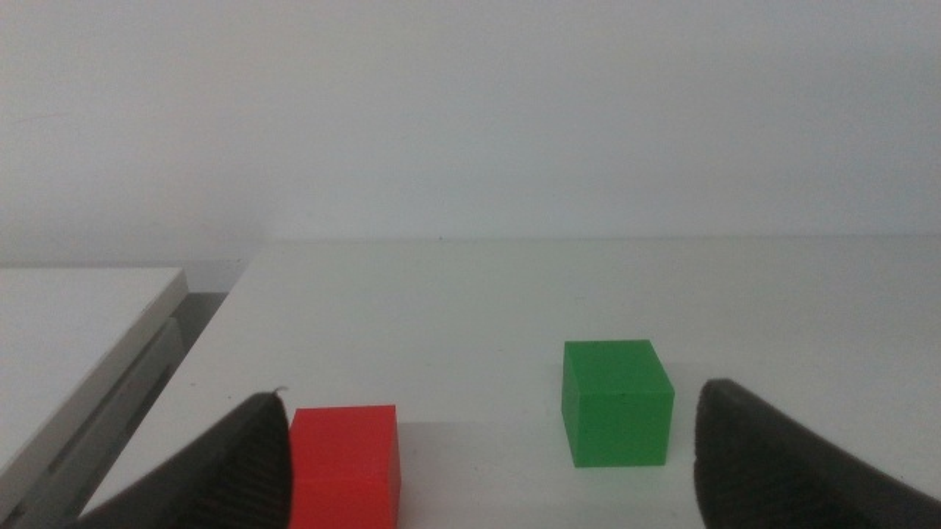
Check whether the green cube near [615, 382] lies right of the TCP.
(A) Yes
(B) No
(A)
